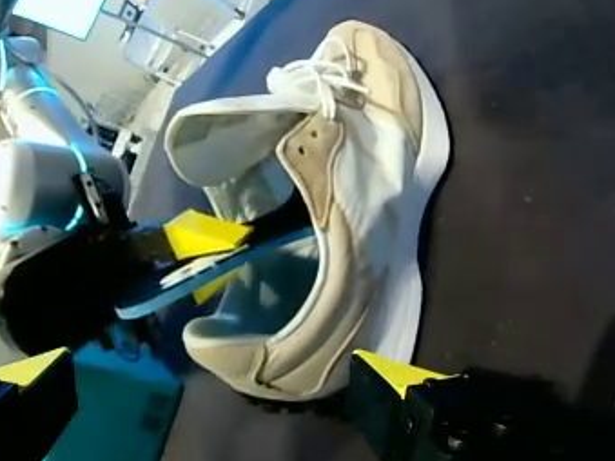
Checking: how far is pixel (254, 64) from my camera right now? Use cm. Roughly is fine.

57 cm or so.

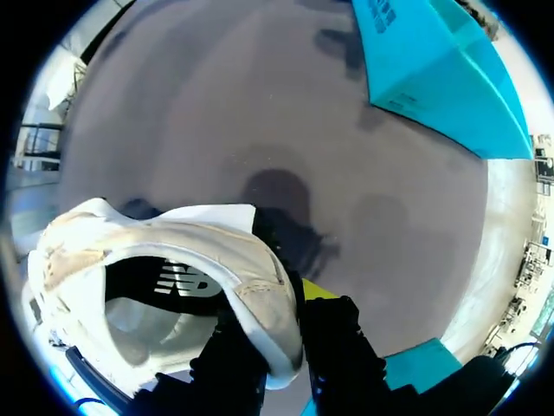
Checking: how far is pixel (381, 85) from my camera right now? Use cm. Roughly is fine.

14 cm or so.

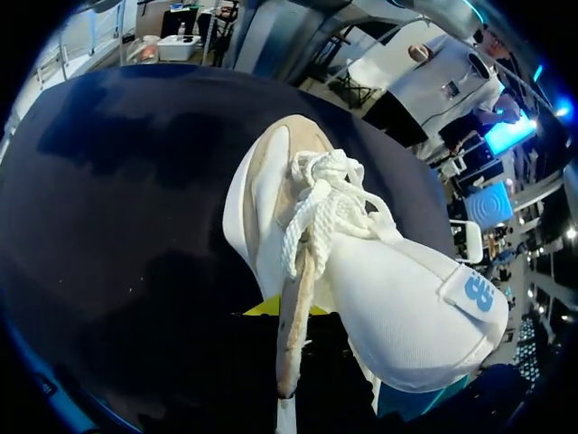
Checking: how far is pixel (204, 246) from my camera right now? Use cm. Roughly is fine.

21 cm or so.

